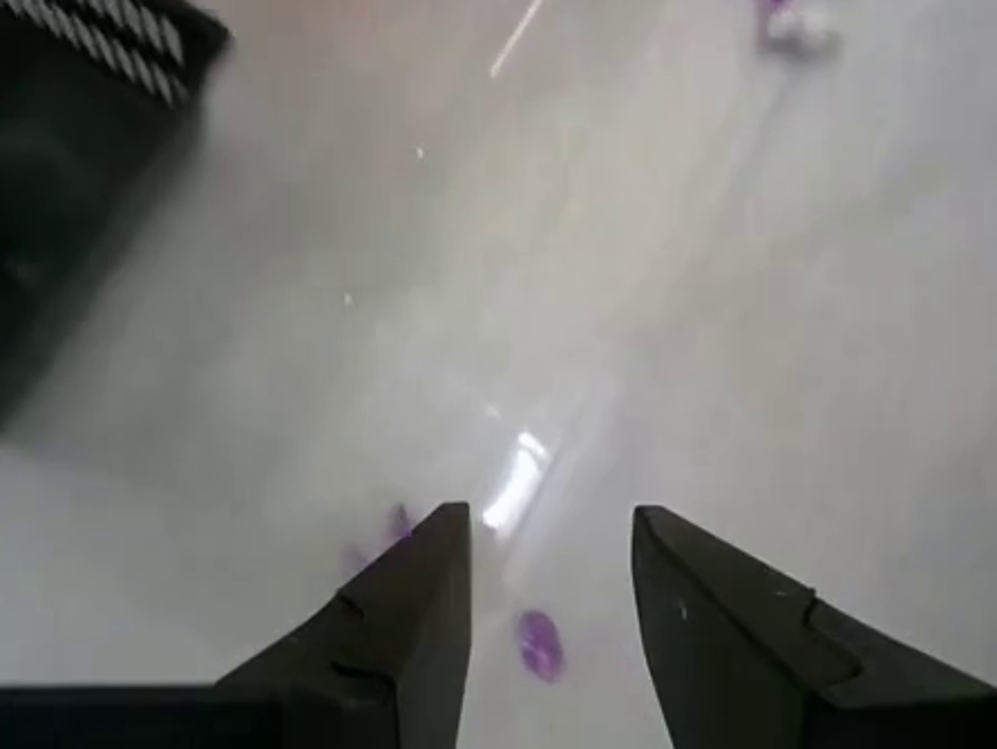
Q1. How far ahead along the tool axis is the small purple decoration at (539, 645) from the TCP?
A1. 4.6 inches along the approach axis.

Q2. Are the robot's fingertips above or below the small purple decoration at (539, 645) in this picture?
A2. In the picture, the robot's fingertips are above the small purple decoration at (539, 645).

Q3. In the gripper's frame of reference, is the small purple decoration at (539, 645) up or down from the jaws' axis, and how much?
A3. Shift 4.4 inches down.

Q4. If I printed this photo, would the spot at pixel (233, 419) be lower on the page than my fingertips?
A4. No.

